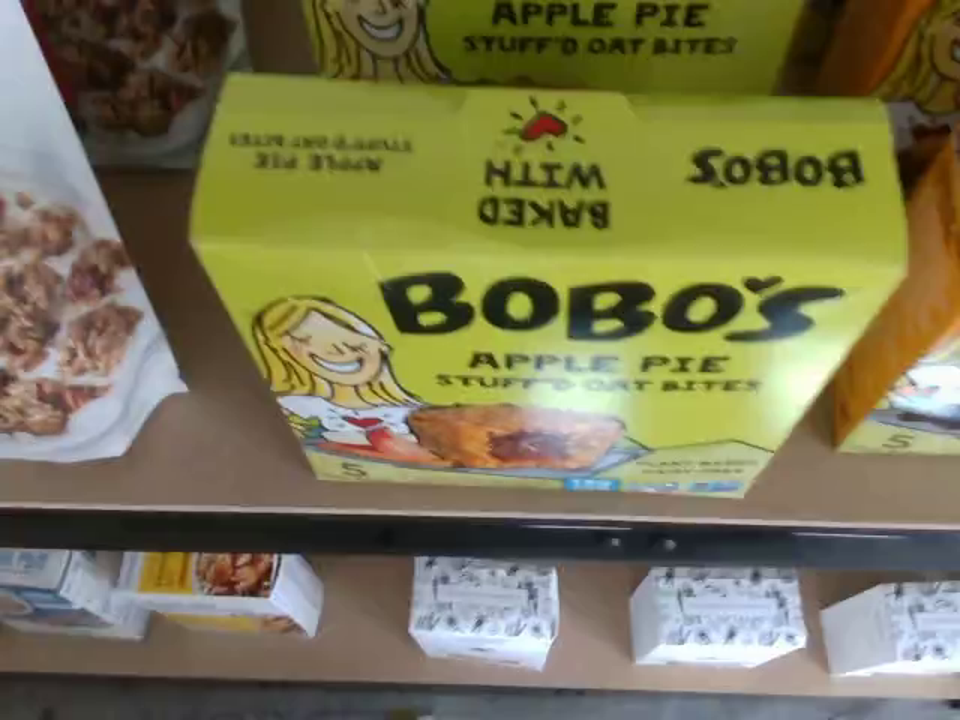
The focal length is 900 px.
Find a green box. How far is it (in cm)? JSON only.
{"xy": [557, 284], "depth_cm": 20.1}
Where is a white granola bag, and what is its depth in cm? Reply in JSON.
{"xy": [69, 317], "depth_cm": 28.0}
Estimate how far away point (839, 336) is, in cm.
21.7
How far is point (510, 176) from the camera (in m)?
0.20
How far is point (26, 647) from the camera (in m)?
0.95
